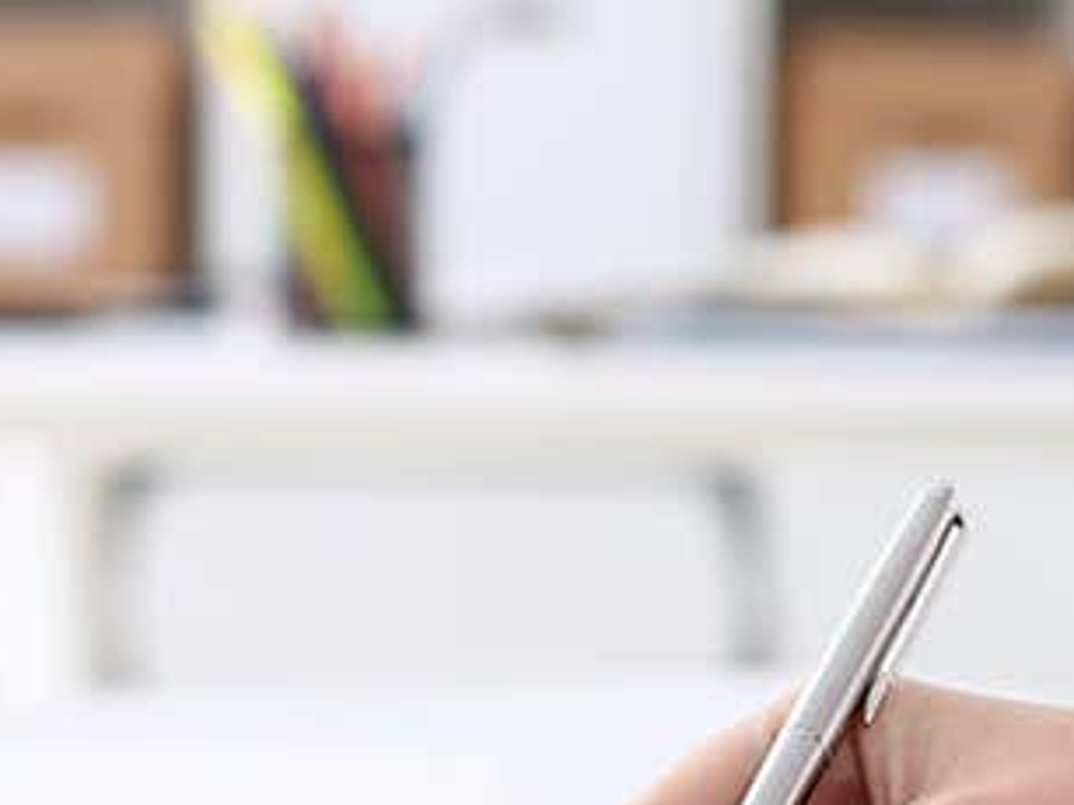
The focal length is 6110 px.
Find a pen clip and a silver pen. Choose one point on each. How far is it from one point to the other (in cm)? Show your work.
Pen clip: pixel (911, 617), depth ≈ 110.5 cm
Silver pen: pixel (809, 740), depth ≈ 109.2 cm
Difference across the image ≈ 2.9 cm
Depth difference = 110.5 − 109.2 = 1.3 cm
Distance = √(difference across the image² + depth difference²) = √(2.9² + 1.3²) = 3.2 cm
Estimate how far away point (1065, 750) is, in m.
1.088
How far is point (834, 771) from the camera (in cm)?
112.4
